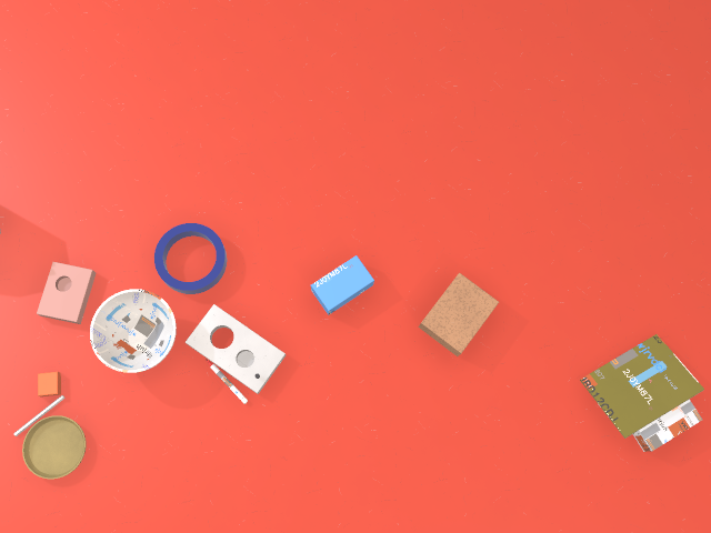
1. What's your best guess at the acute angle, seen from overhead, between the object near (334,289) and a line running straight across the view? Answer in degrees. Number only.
35
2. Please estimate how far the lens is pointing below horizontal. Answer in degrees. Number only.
75
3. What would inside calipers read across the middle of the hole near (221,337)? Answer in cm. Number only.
3
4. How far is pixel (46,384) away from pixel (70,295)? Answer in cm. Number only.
13
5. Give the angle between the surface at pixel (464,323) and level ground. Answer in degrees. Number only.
0
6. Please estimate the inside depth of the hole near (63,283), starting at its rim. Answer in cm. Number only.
1
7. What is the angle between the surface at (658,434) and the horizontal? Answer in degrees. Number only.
0
